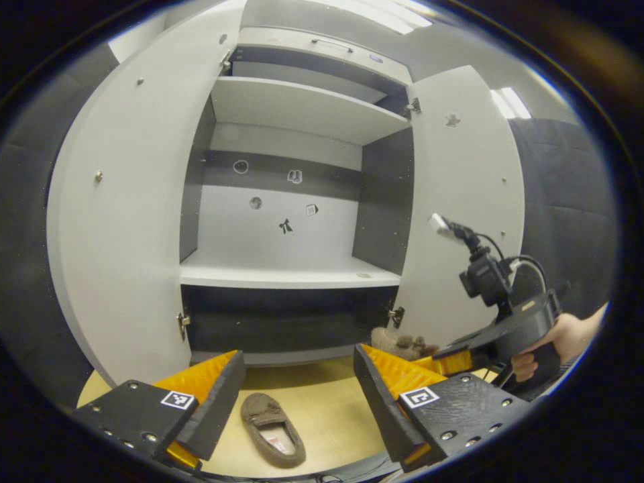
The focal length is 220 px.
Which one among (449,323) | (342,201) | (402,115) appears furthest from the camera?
(342,201)

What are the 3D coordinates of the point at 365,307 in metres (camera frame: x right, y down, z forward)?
(0.142, 0.232, 0.631)

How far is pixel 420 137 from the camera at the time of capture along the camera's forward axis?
0.451 metres

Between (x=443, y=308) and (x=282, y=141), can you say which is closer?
(x=443, y=308)

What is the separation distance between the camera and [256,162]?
0.585 meters

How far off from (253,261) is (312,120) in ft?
1.700

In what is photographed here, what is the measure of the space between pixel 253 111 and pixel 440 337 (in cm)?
78.2

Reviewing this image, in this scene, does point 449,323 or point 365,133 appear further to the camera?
point 365,133

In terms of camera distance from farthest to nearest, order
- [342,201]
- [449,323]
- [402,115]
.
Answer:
[342,201], [402,115], [449,323]

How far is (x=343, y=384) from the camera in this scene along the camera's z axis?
1.566ft

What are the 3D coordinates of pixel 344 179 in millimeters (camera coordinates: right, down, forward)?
(79, -232, 681)

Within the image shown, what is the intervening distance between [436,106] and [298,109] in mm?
365

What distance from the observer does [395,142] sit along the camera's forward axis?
54.1 centimetres

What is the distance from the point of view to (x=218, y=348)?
0.406 m

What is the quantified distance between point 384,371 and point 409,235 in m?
0.442

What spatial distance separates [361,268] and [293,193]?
0.323 meters

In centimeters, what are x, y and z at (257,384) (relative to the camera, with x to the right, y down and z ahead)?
(-15.5, 43.7, 43.6)

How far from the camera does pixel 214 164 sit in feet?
1.789

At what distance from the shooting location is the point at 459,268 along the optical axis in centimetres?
36.0

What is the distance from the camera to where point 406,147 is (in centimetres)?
50.4

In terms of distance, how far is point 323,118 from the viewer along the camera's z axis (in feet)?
1.678

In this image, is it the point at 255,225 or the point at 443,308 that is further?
the point at 255,225

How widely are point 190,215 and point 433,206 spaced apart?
0.577 m
